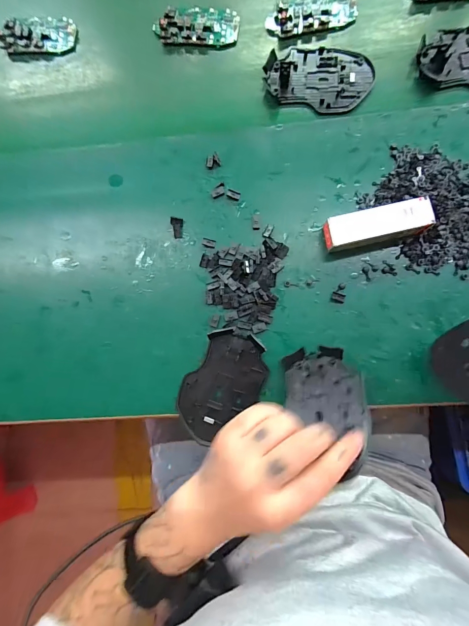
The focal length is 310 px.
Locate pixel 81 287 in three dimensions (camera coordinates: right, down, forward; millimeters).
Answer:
(-165, -28, 337)

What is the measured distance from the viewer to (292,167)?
32.9cm

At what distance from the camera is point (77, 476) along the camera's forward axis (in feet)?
3.938

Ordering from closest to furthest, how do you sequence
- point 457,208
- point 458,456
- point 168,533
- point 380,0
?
point 168,533 < point 457,208 < point 380,0 < point 458,456

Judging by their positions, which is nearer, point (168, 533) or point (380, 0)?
point (168, 533)

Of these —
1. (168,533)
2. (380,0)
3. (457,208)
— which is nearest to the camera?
(168,533)

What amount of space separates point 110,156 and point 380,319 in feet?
1.100

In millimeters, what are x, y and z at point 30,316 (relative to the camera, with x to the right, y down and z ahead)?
(-218, 4, 336)

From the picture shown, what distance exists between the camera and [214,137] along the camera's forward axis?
0.343 metres

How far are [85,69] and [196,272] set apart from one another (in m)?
0.285

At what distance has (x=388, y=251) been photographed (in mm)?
316

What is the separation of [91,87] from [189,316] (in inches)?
11.86

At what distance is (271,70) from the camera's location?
0.346 metres

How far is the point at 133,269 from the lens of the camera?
0.336 m

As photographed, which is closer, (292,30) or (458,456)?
(292,30)

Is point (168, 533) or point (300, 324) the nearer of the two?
point (168, 533)

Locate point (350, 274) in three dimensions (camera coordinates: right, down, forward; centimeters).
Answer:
(11.8, -3.9, 31.7)

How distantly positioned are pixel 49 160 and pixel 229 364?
302 mm

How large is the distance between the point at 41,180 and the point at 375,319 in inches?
15.27

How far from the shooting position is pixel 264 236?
0.324m

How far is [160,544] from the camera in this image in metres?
0.258

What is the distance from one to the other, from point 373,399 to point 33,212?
1.341 ft

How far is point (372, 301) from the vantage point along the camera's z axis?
12.32 inches
